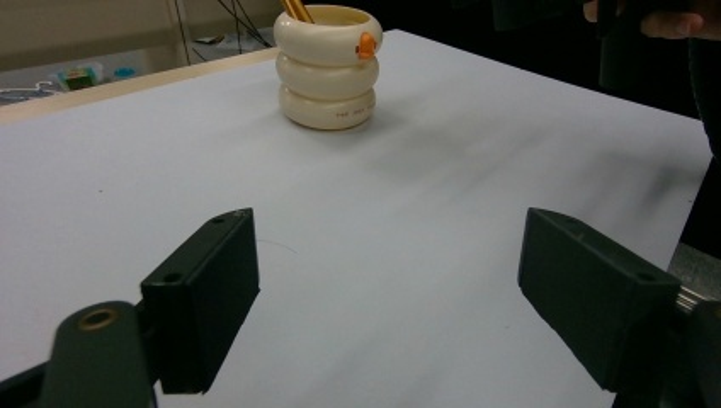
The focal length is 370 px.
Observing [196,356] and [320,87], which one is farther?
[320,87]

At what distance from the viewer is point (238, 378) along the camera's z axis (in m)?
0.18

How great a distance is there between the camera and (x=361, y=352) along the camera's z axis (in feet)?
0.64

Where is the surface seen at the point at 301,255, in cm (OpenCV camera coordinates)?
(-3.9, 3.4, 24.3)

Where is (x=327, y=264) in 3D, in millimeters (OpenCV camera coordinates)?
(-21, 39, 239)

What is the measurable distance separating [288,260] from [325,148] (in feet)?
0.47

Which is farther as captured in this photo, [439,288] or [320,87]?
[320,87]

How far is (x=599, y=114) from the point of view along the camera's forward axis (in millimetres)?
457

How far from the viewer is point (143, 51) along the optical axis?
1.52 metres

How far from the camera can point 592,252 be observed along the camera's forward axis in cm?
7.8

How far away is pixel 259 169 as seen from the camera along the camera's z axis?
314mm

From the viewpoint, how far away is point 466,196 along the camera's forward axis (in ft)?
1.02

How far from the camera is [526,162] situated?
360mm

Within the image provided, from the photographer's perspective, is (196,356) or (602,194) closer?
(196,356)

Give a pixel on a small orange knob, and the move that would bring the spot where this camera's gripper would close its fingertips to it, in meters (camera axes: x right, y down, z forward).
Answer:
(366,45), offset (-0.004, -0.147, 0.210)

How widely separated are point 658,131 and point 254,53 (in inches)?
22.62

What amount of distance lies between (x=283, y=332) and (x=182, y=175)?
16.8 cm

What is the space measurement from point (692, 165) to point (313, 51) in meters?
0.41
